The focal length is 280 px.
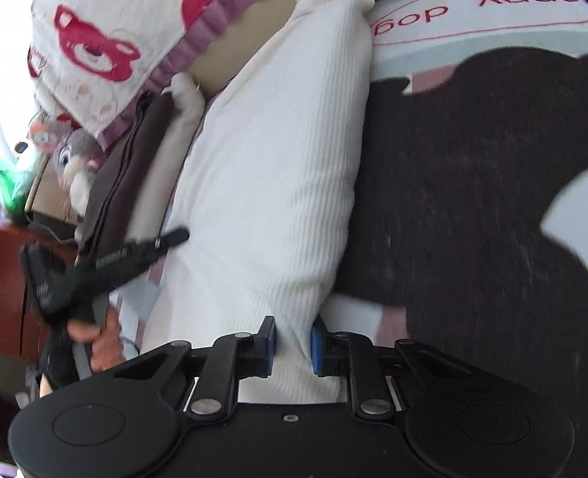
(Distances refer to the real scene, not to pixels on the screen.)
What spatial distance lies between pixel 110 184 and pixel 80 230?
1.408 ft

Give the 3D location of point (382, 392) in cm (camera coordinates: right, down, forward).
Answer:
(2.1, 3.7, 6.0)

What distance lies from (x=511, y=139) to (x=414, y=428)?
14.5 centimetres

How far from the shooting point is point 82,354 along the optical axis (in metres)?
0.224

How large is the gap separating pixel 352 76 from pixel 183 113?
403mm

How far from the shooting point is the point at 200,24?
13.28 inches

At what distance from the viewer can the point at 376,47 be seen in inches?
8.37

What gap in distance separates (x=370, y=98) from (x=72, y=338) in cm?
36.2

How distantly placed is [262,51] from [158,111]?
0.811 feet

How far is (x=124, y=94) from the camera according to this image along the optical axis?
55.2cm

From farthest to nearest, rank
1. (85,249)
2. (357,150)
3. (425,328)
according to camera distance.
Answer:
1. (85,249)
2. (357,150)
3. (425,328)

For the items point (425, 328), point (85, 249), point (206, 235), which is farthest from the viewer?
point (85, 249)

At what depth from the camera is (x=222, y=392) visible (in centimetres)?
5.9

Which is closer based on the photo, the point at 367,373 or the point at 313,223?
the point at 367,373

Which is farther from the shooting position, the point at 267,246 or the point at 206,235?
the point at 206,235

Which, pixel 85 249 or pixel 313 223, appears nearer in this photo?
pixel 313 223

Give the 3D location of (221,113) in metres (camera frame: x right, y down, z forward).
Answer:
(-0.092, -0.162, 0.336)

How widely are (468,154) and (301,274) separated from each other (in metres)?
0.112

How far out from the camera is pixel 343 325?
0.503 ft

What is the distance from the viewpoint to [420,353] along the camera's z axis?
8.0 centimetres

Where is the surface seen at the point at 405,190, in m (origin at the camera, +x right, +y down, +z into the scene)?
(0.063, -0.028, 0.153)

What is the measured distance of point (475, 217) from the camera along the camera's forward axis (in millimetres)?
119

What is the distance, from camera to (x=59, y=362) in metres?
0.211
